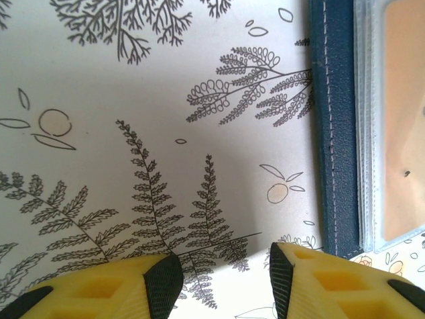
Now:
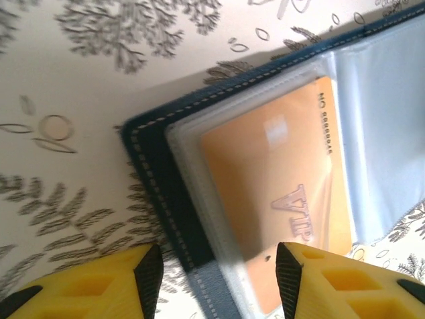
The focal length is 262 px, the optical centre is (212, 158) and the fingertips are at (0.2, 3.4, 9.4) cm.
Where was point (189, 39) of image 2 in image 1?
[199, 23]
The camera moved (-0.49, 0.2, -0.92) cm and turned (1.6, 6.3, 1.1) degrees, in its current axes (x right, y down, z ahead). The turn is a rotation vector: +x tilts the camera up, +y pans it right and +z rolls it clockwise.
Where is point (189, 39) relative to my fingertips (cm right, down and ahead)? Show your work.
Same point in image 1: (199, 23)
Lens distortion: small
Corrected for the turn = (199, 23) rotated by (-1.6, -6.3, -1.1) degrees = (168, 31)
Shift in x = 168 − 189 = -21 px
Pixels from centre = 168 − 212 = -44 px
Depth = (focal length × move right − pixels from centre × move ahead) ÷ shift = (262 × (-0.49) − (-44) × (-0.92)) ÷ (-21) = (-128.38 − 40.48) ÷ (-21) = -168.86 ÷ (-21) = 8.0 cm
Right of the camera = (x − centre x) × depth ÷ focal length = (189 − 212) × 8.0 ÷ 262 = -0.7 cm
Down from the camera = (y − centre y) × depth ÷ focal length = (39 − 158) × 8.0 ÷ 262 = -3.6 cm
Offset = (right, down, depth) − fingertips = (-0.7, -3.6, 8.0) − (0.2, 3.4, 9.4) = (-0.9, -7.0, -1.4) cm
Is that point where the fingertips would close? no
